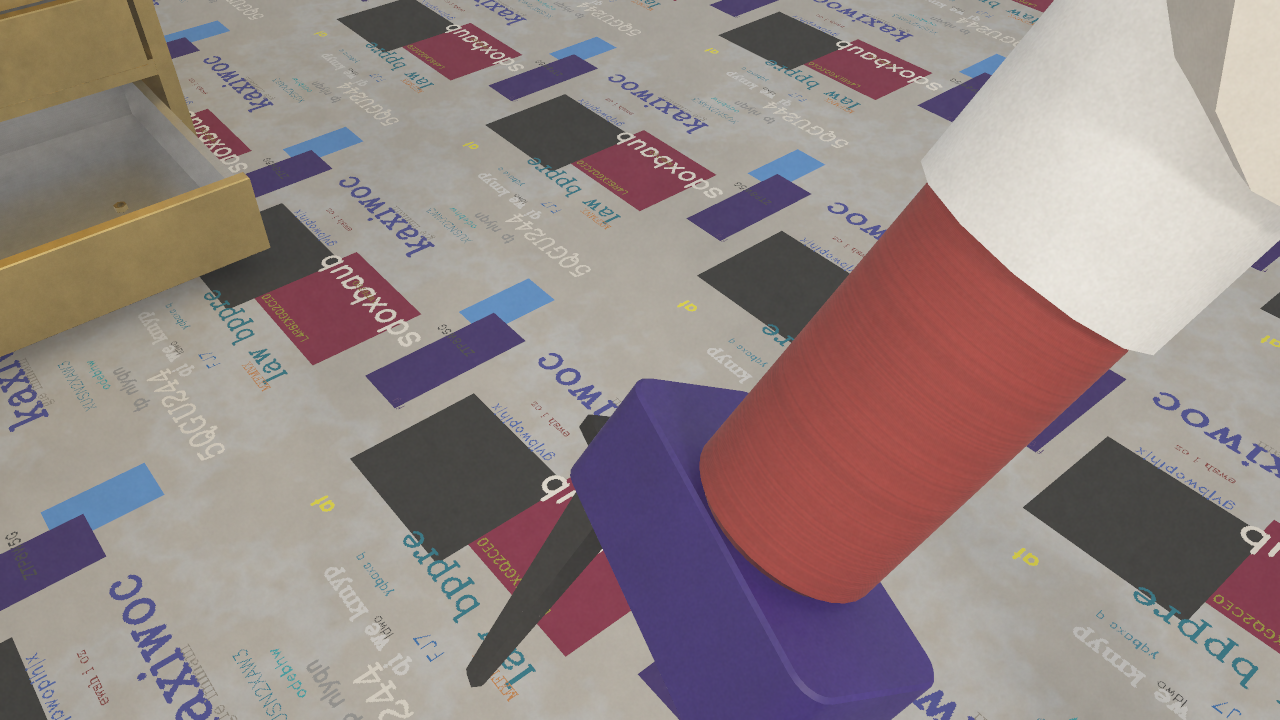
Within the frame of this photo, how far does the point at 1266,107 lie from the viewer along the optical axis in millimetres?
136

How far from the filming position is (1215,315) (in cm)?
81.1

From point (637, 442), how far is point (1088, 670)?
46.2cm

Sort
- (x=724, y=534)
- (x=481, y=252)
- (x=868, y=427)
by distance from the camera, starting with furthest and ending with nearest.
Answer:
1. (x=481, y=252)
2. (x=724, y=534)
3. (x=868, y=427)

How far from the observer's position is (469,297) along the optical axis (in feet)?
2.71

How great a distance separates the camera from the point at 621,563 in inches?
9.06

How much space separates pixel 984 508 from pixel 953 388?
527 mm

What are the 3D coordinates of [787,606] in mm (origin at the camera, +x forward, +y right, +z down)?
(204, 29, 49)

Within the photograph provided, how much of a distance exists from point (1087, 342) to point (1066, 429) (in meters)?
0.59

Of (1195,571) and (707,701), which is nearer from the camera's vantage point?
(707,701)

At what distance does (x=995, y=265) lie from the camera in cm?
17.0

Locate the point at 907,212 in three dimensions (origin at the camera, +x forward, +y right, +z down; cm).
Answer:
(18.8, 4.9, -2.7)

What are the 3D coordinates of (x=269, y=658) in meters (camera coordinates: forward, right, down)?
(0.587, -0.212, 0.171)

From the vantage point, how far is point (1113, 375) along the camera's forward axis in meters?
0.76

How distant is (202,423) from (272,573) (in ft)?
0.50

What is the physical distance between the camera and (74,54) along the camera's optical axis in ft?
2.82

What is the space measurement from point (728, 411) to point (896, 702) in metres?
0.08

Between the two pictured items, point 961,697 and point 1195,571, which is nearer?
point 961,697

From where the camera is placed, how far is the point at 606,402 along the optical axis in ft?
2.43

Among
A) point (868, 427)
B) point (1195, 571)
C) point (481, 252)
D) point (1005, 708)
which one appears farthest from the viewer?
point (481, 252)

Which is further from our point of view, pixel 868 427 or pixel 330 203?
pixel 330 203

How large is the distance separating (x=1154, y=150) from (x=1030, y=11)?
1206 millimetres

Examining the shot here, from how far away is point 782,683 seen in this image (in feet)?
0.63
